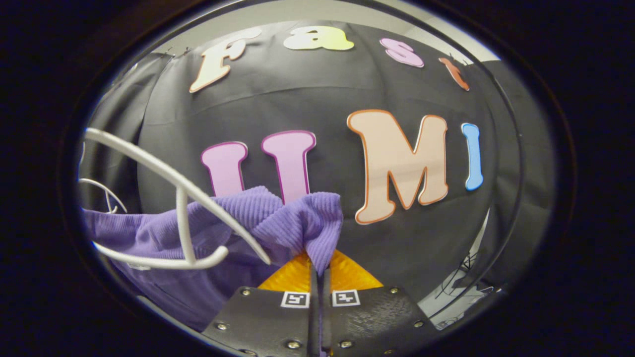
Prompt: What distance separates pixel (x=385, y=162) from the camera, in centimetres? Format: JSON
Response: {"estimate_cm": 34.5}

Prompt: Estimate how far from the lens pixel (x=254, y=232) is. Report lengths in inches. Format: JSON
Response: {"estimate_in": 4.6}

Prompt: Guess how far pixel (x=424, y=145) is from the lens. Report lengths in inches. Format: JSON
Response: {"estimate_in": 13.9}

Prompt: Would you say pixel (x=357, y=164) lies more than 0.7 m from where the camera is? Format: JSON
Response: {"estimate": false}

